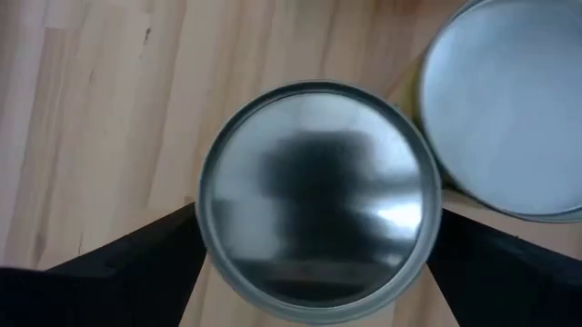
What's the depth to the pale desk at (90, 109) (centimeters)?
That's 17.4 cm.

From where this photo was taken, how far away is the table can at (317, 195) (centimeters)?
I'd say 7.7 cm.

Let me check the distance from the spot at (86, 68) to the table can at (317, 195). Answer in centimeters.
The distance is about 17.7 cm.

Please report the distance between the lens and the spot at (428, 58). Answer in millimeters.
79 mm or so.

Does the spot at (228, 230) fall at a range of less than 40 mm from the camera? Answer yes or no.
No.

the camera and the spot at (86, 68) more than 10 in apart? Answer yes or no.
No.

